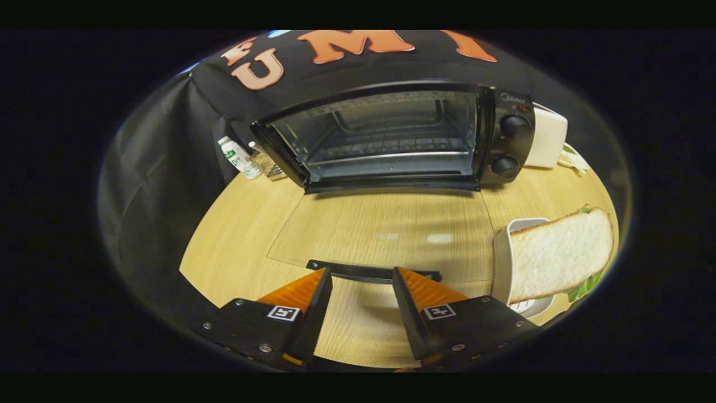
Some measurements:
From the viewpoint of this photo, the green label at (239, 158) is 0.461 metres away.
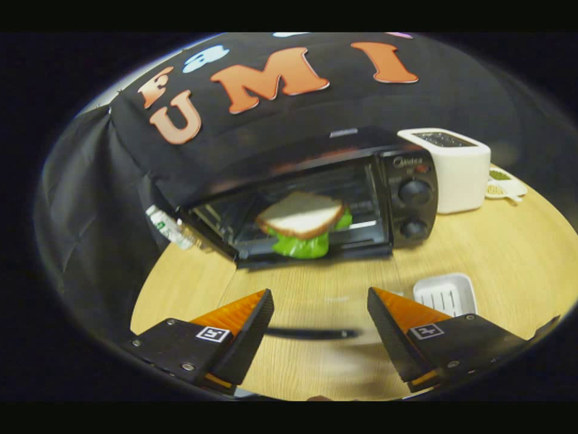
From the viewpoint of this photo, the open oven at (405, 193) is 0.178 metres away.
